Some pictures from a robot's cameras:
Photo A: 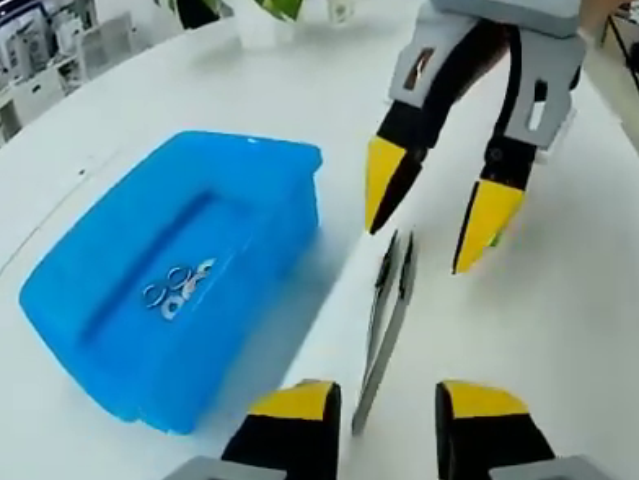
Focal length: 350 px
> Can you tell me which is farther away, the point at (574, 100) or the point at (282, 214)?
The point at (574, 100) lies farther out.
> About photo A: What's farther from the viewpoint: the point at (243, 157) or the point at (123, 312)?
The point at (243, 157) sits farther back.
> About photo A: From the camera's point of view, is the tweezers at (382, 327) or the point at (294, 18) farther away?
I'd go with the point at (294, 18).
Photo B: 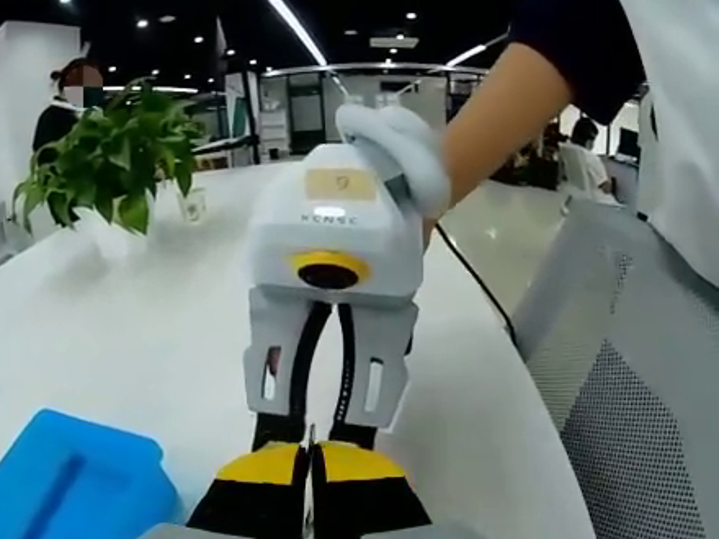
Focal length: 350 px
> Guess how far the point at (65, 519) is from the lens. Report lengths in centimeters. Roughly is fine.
It's about 12cm away.
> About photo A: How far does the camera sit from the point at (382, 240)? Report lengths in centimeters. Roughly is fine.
It's 21cm away.
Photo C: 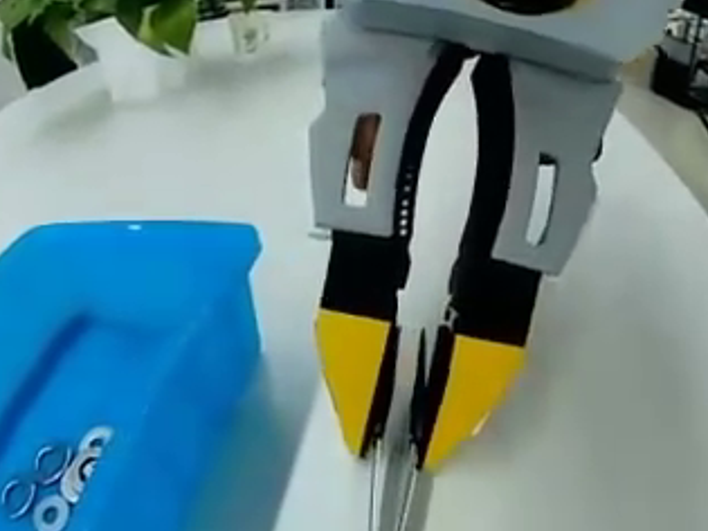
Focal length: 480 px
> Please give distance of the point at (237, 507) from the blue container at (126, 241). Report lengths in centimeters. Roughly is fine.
Somewhere around 11cm.
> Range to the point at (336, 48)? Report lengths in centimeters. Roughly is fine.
The camera is 12cm from the point at (336, 48).
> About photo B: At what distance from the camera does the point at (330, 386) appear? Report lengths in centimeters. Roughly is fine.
28cm, roughly.
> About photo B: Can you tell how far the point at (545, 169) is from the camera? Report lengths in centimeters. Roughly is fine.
481cm or so.
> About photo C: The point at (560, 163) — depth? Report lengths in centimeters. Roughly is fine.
Roughly 12cm.
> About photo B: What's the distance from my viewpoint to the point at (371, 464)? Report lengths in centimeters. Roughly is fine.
9cm.
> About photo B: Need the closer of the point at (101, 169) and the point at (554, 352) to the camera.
Pretty sure it's the point at (554, 352).
